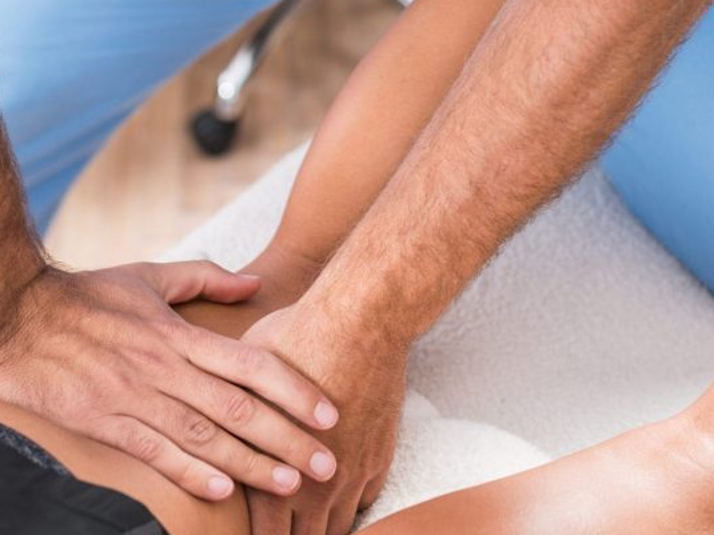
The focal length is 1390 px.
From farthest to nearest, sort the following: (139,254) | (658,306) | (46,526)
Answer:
1. (139,254)
2. (658,306)
3. (46,526)

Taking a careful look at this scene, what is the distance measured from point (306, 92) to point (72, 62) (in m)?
0.97

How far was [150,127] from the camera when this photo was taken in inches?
93.9

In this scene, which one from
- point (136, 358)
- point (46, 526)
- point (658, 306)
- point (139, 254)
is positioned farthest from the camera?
point (139, 254)

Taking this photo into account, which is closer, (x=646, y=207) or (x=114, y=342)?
(x=114, y=342)

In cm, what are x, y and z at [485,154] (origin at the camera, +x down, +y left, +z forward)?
(-9, -10, 104)

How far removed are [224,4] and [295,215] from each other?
1.29 ft

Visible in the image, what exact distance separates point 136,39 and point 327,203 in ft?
1.38

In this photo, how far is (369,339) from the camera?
40.6 inches

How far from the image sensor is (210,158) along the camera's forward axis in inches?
90.7

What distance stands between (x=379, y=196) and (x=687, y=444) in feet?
0.98

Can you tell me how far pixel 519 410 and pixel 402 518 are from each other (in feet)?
0.95

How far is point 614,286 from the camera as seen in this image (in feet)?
4.22

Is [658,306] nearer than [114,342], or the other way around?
[114,342]

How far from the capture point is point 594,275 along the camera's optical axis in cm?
129

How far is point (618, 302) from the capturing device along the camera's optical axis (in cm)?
127

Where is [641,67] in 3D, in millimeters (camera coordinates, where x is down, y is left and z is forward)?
(-149, -211, 1036)

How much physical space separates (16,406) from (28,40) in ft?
1.93

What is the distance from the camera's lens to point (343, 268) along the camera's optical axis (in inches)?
41.1

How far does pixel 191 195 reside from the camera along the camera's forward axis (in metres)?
2.23

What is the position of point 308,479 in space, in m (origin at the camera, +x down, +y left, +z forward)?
(0.15, 0.03, 1.01)

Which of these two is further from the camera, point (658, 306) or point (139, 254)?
point (139, 254)

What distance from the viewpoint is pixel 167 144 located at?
234cm
